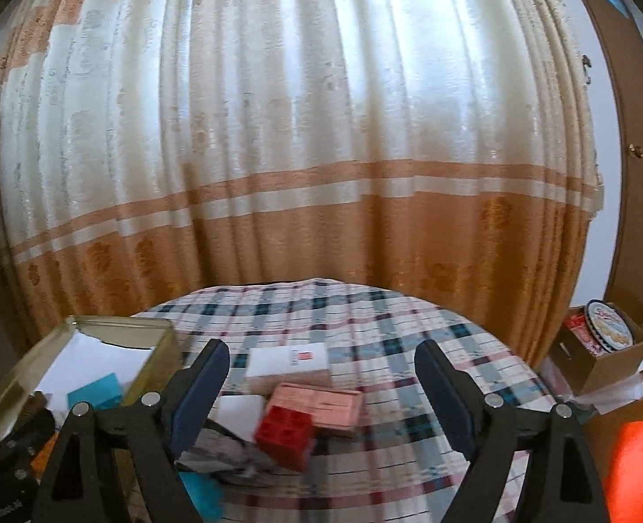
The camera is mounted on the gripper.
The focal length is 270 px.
Question: Which is at a greater distance from the camera, the surface at <288, 431> or the surface at <345, 340>?
Answer: It's the surface at <345, 340>.

Question: depth from camera for the surface at <458, 161>
In millimetres, please.
Answer: 463 mm, roughly.

Question: Compared with the surface at <210, 424>, is the round table near <473, 362> closer to the camera? If it isn't there, say 'None'.
Answer: no

Question: Guess how far the pink box is from the lens. In millimetres, please. If it isn't there, say 'None'.
Answer: The pink box sits about 196 mm away.

Question: Depth to the red brick near <284, 435>, please. In millimetres, please. If it isn't there, say 'None'.
Answer: It's 147 mm away.

